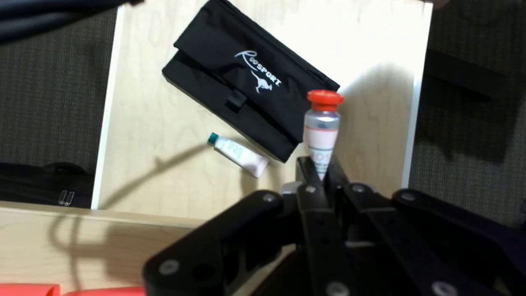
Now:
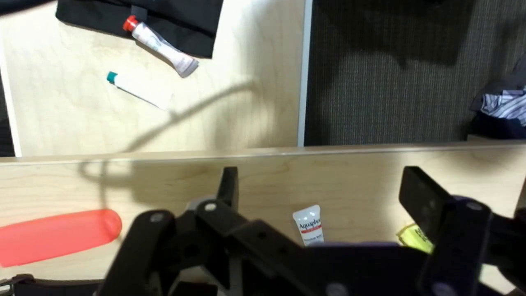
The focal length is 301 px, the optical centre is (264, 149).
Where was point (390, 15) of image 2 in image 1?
[436, 109]
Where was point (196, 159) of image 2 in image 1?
hidden
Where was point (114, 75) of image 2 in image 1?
[216, 136]
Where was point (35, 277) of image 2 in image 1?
out of view
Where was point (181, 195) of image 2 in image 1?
hidden
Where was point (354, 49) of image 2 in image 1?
hidden
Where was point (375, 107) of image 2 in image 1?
hidden
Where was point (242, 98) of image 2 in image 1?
hidden
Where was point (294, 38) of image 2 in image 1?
[403, 121]
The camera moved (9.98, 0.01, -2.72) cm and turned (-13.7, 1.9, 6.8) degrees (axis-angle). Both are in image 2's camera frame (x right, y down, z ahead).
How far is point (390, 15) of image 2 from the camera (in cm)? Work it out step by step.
In image 1: (436, 109)
Lens distortion: small
Corrected for the turn = (436, 109) rotated by (13.7, -1.9, -6.8) degrees = (424, 12)
Disparity in x = 424 - 390 = 34 px
Pixels from centre = 424 - 264 = 160 px
Depth = (focal length · move right - pixels from centre · move ahead) / disparity = (301 · 9.98 - 160 · (-2.72)) / 34 = (3003.98 - (-435.2)) / 34 = 3439.18 / 34 = 101.2 cm
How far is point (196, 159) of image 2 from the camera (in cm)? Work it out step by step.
In image 1: hidden, so can't triangulate
Estimated depth ≈ 29.7 cm
